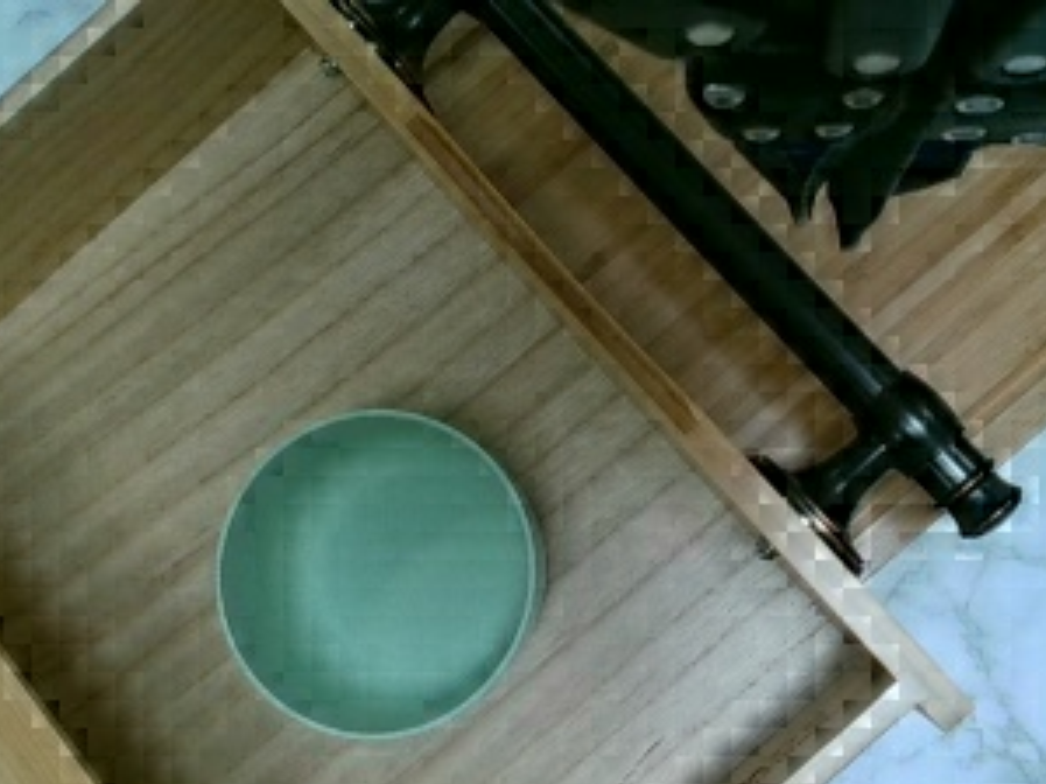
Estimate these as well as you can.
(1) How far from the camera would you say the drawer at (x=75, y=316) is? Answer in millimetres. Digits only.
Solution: 445
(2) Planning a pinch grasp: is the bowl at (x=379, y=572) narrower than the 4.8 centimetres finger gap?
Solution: no
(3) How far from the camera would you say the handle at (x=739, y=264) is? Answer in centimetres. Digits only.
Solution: 36.7
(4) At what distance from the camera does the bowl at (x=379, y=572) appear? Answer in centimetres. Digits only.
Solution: 41.7
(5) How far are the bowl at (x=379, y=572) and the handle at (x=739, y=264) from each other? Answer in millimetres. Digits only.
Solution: 182
